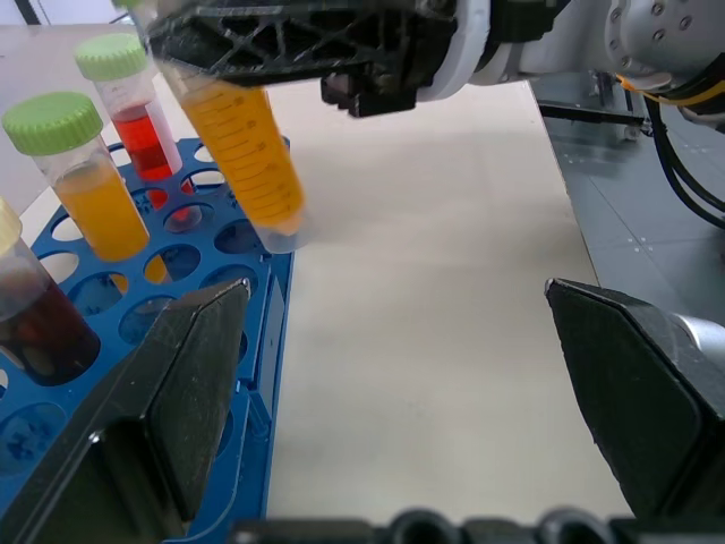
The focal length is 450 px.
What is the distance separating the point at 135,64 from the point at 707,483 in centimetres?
27.1

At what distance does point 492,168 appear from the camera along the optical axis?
34.2cm

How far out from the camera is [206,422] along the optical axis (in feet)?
0.245

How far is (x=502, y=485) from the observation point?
18.4 centimetres

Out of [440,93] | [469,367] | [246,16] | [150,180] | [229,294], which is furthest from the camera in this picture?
[150,180]

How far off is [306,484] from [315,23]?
0.174 metres

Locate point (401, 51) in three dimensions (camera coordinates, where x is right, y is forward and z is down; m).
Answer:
(0.014, 0.153, -0.077)

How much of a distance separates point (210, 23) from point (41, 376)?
0.470 feet

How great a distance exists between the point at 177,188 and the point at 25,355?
5.06 inches

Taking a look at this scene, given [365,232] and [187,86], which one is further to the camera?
[365,232]

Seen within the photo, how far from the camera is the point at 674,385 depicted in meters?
0.063

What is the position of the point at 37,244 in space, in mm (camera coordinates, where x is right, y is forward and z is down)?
(-172, 235, -16)

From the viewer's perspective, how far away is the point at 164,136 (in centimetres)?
26.0

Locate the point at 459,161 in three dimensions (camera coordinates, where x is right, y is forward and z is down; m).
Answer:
(0.076, 0.351, -0.089)

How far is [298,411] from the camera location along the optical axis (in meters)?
0.212

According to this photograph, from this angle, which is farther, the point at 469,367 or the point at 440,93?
the point at 469,367

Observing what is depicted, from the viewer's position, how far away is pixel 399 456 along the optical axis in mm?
195

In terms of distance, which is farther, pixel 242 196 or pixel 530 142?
pixel 530 142

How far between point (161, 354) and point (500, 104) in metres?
0.415

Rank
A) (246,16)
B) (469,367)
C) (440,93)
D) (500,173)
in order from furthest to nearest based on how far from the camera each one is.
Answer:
(500,173), (469,367), (440,93), (246,16)

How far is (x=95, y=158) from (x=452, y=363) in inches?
7.42

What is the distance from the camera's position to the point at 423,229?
29.8cm

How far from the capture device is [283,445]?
0.201m
